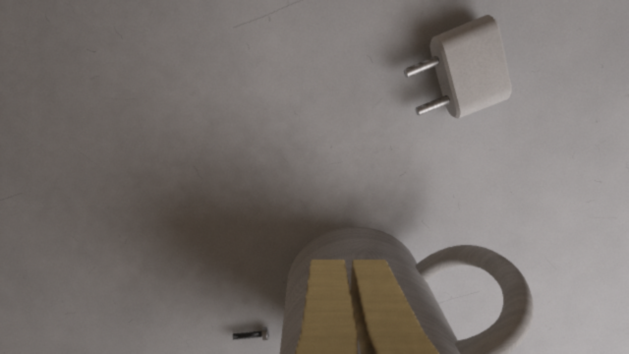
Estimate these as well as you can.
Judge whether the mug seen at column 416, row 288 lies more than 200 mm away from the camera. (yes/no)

No.

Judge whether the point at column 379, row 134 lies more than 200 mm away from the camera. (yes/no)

No.

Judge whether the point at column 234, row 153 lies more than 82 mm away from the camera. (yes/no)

Yes.

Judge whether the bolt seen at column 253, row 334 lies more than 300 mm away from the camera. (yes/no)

No.

